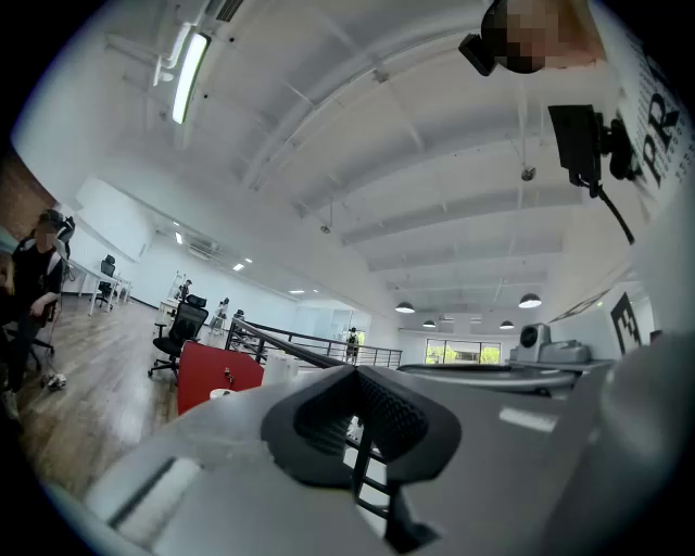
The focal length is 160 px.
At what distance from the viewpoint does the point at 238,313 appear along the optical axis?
15.575 feet

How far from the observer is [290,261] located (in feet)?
10.346

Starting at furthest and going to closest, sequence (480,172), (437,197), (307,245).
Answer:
(307,245) → (437,197) → (480,172)

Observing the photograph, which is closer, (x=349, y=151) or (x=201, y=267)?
(x=349, y=151)

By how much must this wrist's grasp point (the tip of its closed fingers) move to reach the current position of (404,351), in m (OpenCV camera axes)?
(2.044, 2.540, 5.652)

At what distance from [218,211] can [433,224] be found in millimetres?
3709

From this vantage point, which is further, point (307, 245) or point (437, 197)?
point (307, 245)

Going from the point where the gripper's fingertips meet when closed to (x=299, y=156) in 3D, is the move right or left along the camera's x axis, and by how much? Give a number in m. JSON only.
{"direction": "left", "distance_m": 0.766}

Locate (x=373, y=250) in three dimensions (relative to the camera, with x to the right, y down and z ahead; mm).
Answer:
(615, -864, 4309)

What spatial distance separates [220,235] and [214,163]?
1.292 metres

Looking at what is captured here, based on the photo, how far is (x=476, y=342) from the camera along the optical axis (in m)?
4.728

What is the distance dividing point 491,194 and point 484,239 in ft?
3.744

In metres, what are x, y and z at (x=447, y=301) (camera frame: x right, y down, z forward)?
(3.546, 0.680, 5.422)

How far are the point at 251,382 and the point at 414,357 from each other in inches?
236.66

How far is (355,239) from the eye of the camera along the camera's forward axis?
12.442 ft

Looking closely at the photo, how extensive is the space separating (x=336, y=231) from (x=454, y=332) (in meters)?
4.956

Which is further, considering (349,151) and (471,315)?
(471,315)

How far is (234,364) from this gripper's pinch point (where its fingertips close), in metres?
1.268

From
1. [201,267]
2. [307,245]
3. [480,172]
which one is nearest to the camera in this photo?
[480,172]

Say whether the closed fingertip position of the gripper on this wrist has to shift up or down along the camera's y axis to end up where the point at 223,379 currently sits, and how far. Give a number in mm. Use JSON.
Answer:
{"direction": "down", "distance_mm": 452}

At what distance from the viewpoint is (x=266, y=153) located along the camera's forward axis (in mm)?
1807

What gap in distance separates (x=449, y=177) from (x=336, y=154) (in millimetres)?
1730

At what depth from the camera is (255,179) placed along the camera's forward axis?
2.265 meters

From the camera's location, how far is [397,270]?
4.832m

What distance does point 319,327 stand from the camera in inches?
226.67

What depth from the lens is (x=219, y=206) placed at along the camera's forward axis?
2.104 m

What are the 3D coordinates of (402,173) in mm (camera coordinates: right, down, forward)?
(799, -1676, 2177)
